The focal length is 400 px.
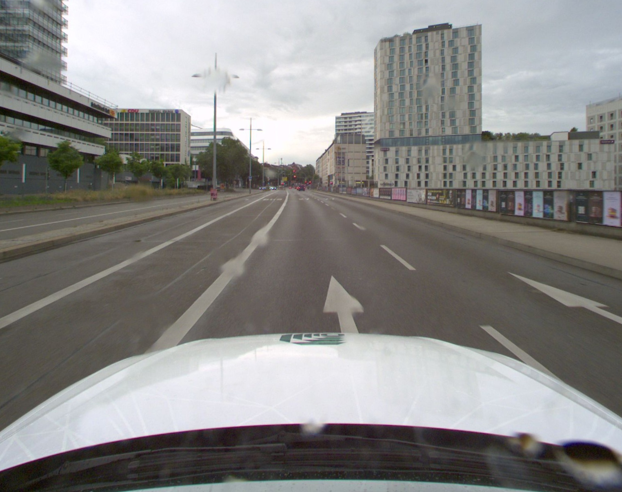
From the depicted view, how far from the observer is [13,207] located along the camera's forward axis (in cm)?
2619

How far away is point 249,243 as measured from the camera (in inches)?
414

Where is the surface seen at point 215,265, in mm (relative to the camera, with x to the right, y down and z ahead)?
(-1856, 339, 7804)

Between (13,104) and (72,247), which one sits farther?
(13,104)

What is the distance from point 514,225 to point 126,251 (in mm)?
11616

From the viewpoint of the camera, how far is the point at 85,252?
9.57 meters

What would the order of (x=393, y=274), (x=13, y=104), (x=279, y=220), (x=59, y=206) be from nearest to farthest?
(x=393, y=274) → (x=279, y=220) → (x=59, y=206) → (x=13, y=104)

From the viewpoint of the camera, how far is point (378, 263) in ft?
25.4

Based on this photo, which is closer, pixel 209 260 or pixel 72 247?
pixel 209 260

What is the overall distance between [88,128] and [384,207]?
67.5 meters

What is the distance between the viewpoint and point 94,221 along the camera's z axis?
16012 millimetres

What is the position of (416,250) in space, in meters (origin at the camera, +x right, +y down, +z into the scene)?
(2.41, 0.07, 9.22)

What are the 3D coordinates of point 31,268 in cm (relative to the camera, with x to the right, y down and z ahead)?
(-544, 39, 779)

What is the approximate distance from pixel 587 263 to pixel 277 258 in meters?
5.80

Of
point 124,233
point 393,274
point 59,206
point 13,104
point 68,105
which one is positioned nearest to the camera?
point 393,274

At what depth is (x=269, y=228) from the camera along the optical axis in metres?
14.4

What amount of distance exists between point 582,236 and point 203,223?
13105mm

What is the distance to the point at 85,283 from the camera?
21.5ft

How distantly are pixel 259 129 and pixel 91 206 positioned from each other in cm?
4377

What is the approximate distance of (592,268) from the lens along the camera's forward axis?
7.22m

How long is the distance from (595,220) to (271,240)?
8679 millimetres

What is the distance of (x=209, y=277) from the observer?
6885 mm

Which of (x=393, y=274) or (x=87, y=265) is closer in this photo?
(x=393, y=274)
